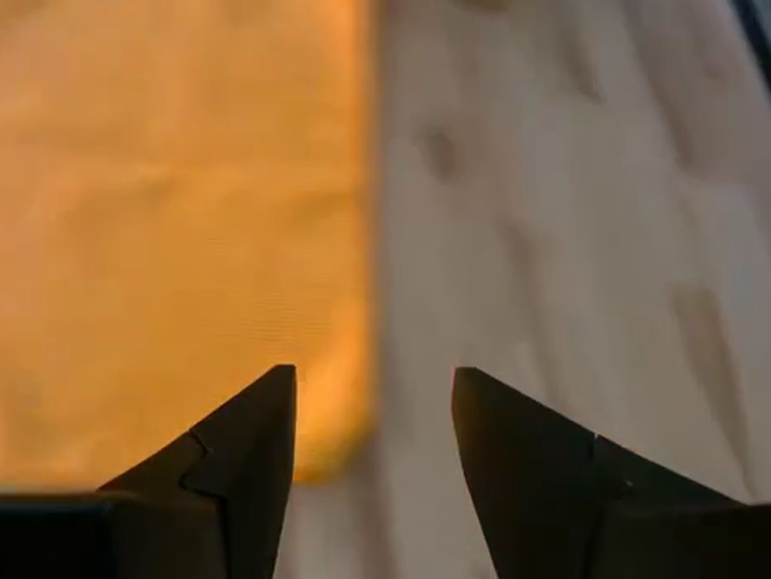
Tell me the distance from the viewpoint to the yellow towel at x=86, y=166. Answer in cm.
25.4 centimetres.

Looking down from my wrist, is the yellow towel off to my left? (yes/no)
Yes.

